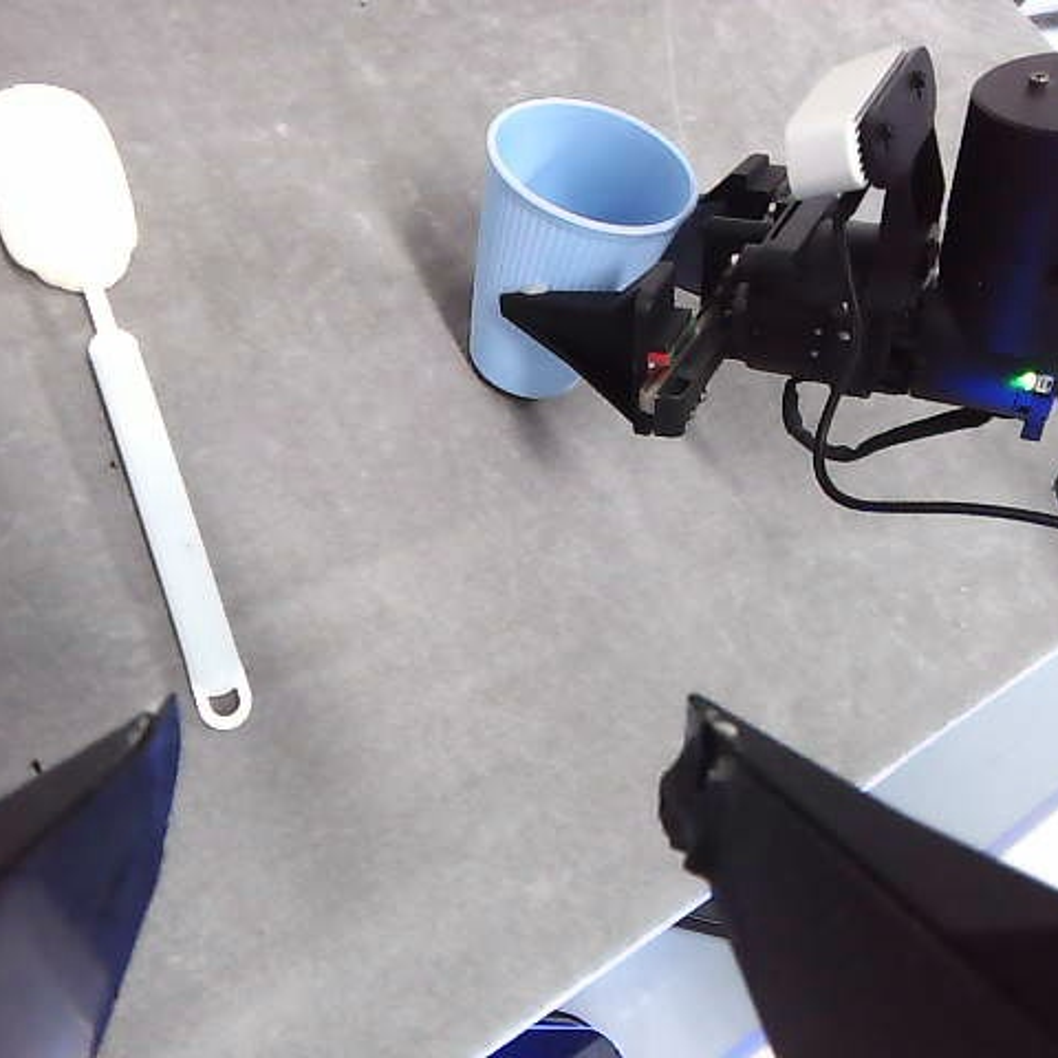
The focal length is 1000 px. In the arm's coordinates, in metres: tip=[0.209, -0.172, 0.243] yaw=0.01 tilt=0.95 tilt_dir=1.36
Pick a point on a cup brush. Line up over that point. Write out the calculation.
Cup brush: pixel (159, 530)
Where the gripper would land: (224, 986)
Error right in the image ≈ -0.042 m
Error up in the image ≈ 0.151 m
Image right, in the arm's axes = (cos(yaw), sin(yaw)) = (cos(0.01), sin(0.01)) = (1.000, 0.010)
Image up, in the arm's axes = (-sin(yaw), cos(yaw)) = (-0.010, 1.000)
Move = error right · image right + error up · image up = -0.042 · (1.000, 0.010) + 0.151 · (-0.010, 1.000) = (-0.044, 0.151) m
New position = tip + move = (0.209, -0.172) + (-0.044, 0.151) = (0.165, -0.021) m
Distance to move = √((-0.044)² + 0.151²) = 0.157 m
Lined up to begin with (within 0.02 m)? 0.157 ≥ 0.02, so no
